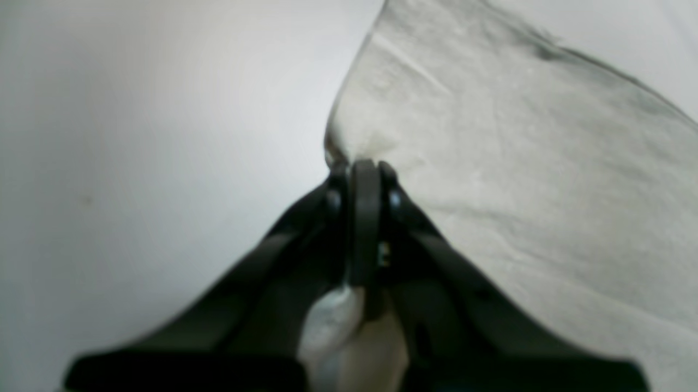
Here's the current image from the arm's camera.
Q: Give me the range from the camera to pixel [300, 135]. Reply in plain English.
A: Pixel [300, 135] has a depth from the camera of 12.2 cm.
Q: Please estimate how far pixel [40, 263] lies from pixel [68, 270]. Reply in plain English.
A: Pixel [40, 263] and pixel [68, 270] sit about 1.0 cm from each other.
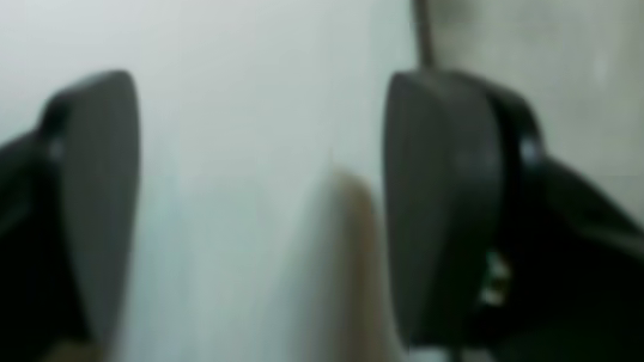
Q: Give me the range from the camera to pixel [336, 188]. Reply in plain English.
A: Pixel [336, 188] has a depth from the camera of 13.8 cm.
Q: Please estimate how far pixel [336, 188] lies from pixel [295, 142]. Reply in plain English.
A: Pixel [336, 188] and pixel [295, 142] sit about 1.3 cm from each other.
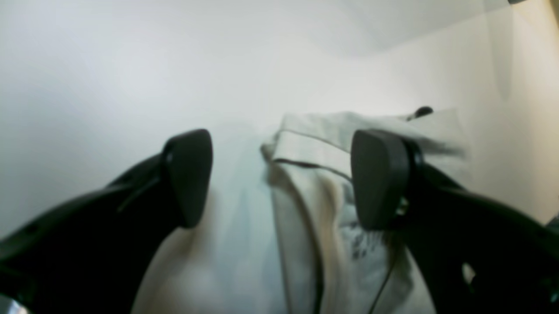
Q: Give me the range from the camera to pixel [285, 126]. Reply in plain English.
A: Pixel [285, 126] has a depth from the camera of 17.7 cm.
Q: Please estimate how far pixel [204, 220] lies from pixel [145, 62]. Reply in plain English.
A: Pixel [204, 220] and pixel [145, 62] sit about 10.5 cm from each other.
